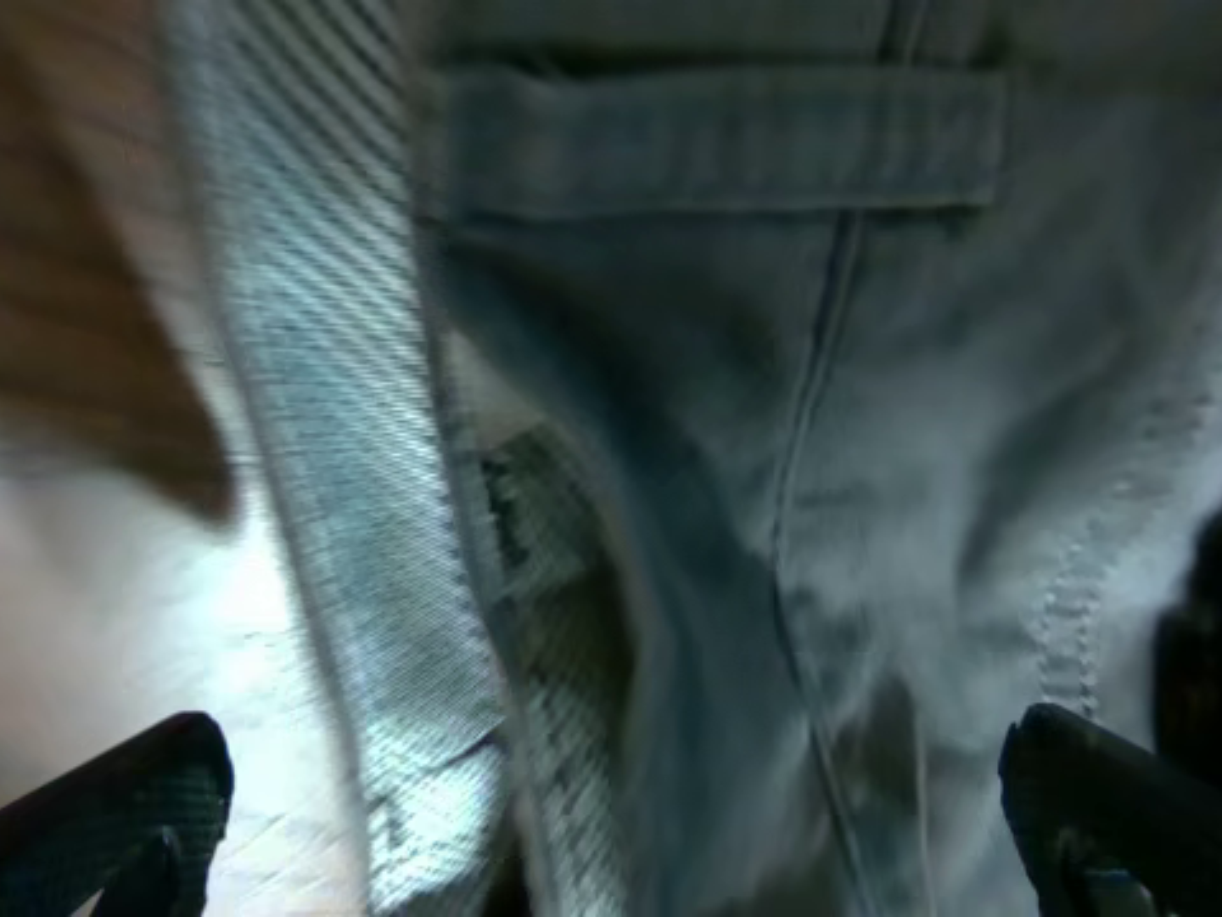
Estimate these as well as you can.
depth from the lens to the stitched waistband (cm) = 10.4
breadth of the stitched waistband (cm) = 1.7
